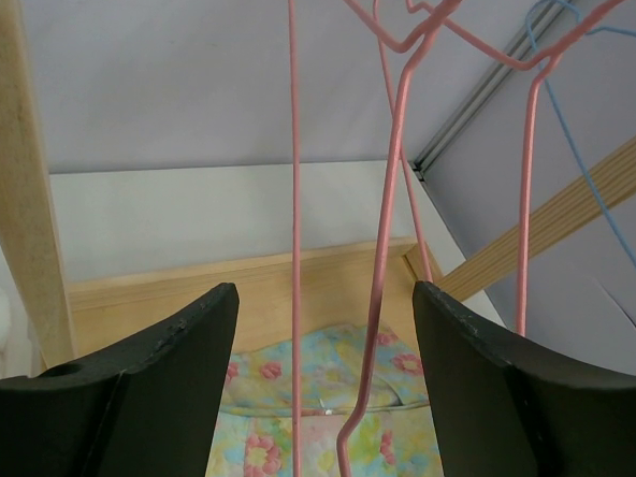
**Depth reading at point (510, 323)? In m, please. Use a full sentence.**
The distance between the camera and point (510, 323) comes out to 0.786 m.

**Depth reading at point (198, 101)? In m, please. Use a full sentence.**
The distance between the camera and point (198, 101) comes out to 0.595 m.

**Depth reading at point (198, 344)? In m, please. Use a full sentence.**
The distance between the camera and point (198, 344) comes out to 0.107 m.

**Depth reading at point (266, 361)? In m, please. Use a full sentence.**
The distance between the camera and point (266, 361) comes out to 0.546 m.

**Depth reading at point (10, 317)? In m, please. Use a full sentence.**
The distance between the camera and point (10, 317) comes out to 0.370 m.

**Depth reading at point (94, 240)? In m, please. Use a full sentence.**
The distance between the camera and point (94, 240) comes out to 0.569 m.

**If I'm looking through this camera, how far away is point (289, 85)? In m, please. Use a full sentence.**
The camera is separated from point (289, 85) by 0.632 m.

